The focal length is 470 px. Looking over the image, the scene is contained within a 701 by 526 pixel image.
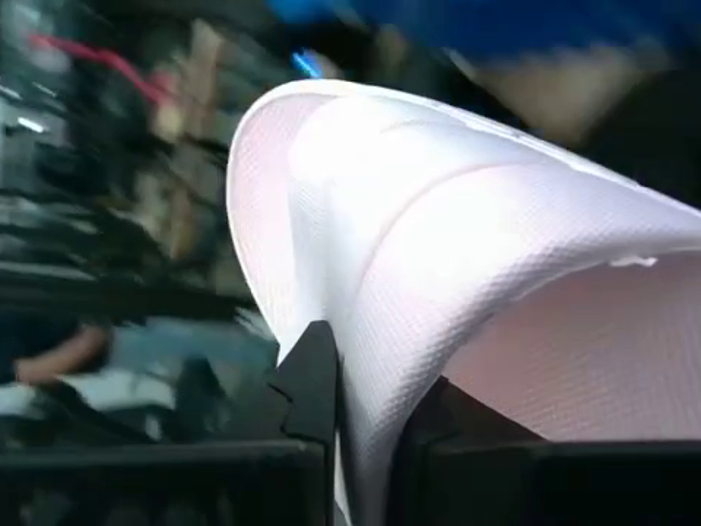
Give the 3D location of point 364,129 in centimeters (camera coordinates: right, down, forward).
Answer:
(0.3, -3.6, 12.8)

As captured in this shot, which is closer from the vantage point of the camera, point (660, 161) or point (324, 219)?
point (324, 219)

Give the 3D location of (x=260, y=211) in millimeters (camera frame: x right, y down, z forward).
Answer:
(-31, -18, 160)

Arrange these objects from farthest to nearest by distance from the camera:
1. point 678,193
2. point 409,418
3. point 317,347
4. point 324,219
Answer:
point 678,193 > point 324,219 > point 317,347 > point 409,418

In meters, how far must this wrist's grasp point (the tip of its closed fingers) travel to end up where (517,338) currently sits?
0.04

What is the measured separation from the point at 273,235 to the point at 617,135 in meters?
0.27

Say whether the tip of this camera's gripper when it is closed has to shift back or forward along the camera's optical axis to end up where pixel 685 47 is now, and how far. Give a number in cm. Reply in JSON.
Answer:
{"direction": "forward", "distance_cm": 17.8}

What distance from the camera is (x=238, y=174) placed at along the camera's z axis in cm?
16.3

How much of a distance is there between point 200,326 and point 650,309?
51.7 centimetres

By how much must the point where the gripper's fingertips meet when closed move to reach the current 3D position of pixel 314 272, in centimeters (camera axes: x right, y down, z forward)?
(-1.0, -1.6, 1.6)

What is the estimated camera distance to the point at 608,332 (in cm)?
11.7

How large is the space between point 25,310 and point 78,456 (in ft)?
1.78

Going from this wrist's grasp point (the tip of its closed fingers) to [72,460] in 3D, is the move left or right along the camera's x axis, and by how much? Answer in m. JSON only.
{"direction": "left", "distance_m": 0.020}

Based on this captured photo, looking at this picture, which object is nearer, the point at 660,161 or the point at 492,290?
the point at 492,290

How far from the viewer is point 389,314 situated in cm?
8.3

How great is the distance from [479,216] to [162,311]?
51.4 cm

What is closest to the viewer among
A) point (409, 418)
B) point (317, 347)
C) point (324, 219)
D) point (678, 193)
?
point (409, 418)

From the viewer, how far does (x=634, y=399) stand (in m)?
0.12

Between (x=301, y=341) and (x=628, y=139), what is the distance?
30.5 cm

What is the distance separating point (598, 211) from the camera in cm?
7.9

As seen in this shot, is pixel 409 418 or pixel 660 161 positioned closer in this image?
pixel 409 418

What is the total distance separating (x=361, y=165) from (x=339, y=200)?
0.01m

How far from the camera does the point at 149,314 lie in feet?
1.73

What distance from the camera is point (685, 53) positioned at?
0.964 feet

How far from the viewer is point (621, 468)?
0.121 feet

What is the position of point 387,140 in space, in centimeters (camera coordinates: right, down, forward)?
(0.9, -3.0, 11.7)

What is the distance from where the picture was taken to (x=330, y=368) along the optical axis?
0.08 m
